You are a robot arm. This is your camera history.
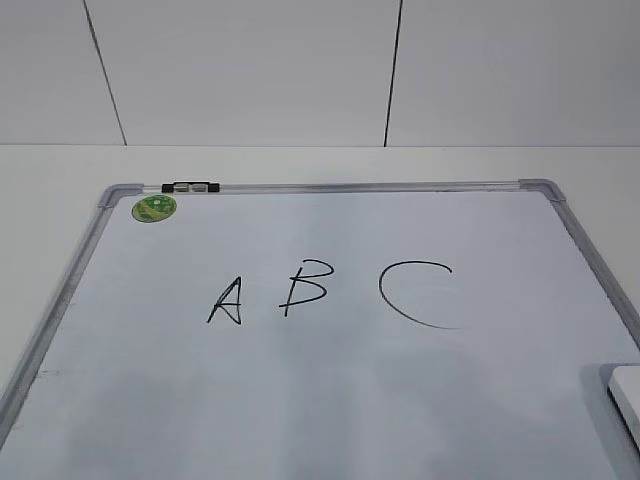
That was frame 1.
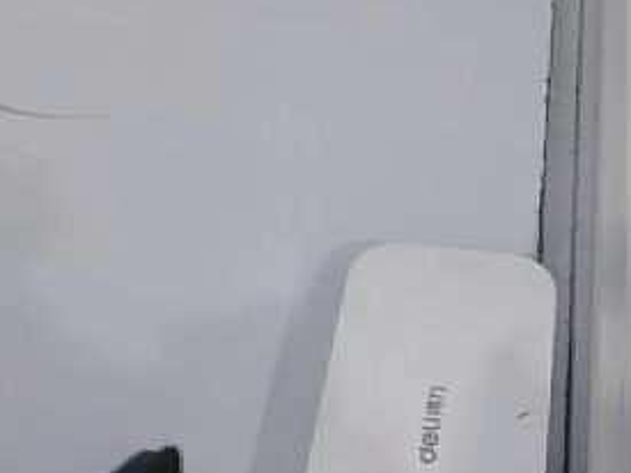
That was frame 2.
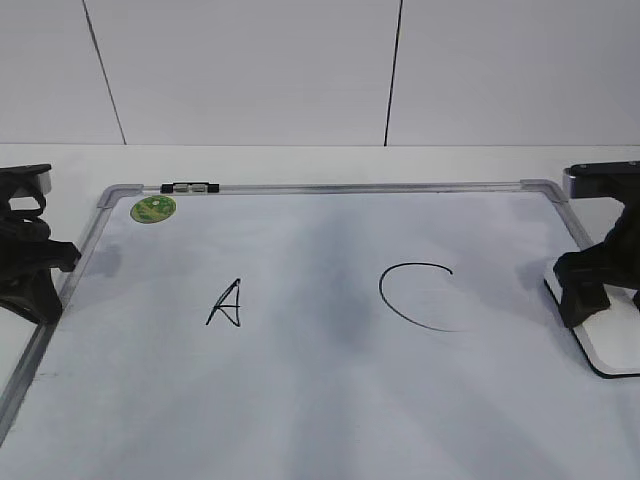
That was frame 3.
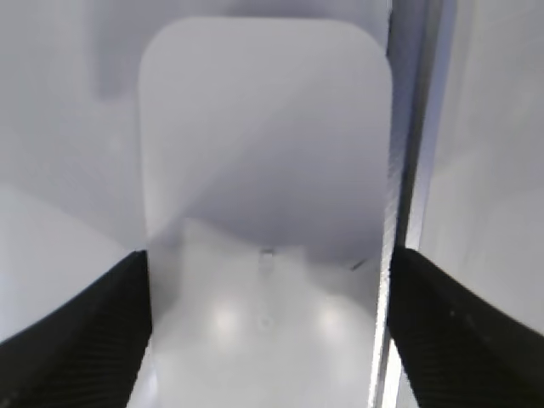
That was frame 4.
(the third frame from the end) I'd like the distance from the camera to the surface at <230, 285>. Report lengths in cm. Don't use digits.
Thirty-six centimetres

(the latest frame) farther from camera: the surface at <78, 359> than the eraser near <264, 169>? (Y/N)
N

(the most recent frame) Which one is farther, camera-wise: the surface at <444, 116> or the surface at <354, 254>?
The surface at <444, 116>

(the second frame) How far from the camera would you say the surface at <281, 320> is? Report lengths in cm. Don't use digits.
Thirty-five centimetres

